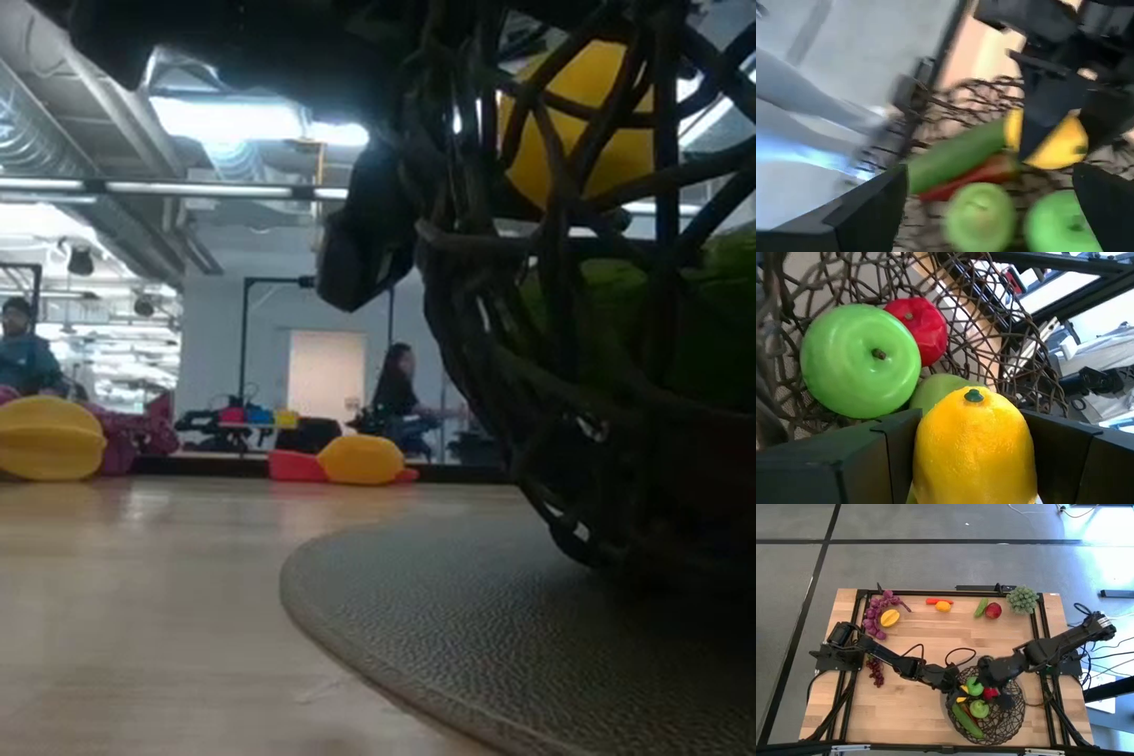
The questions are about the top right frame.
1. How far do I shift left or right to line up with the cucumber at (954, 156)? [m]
left by 0.022 m
